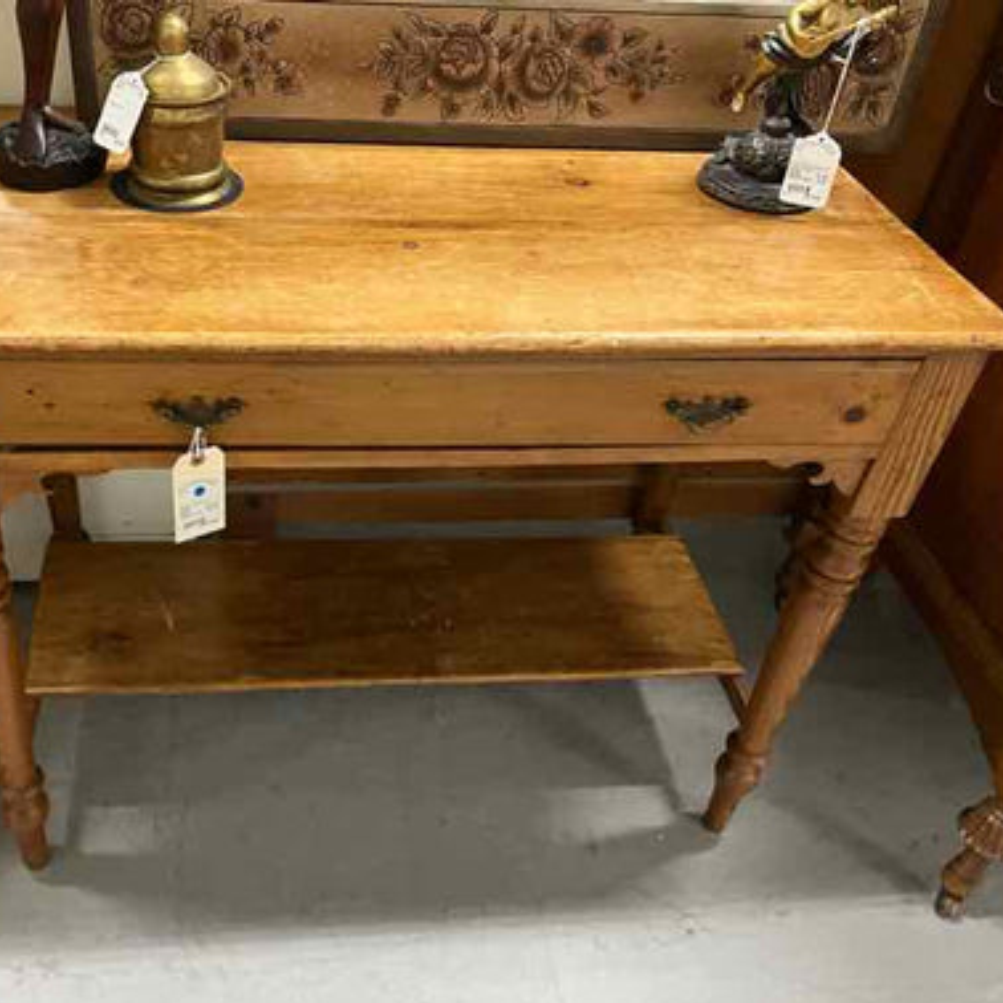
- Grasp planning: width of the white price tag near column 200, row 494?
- About 0.04 metres.
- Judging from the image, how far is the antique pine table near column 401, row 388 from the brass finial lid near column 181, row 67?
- About 0.34 metres.
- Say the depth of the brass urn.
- About 1.41 metres.
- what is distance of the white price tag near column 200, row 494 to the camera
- About 1.36 metres.
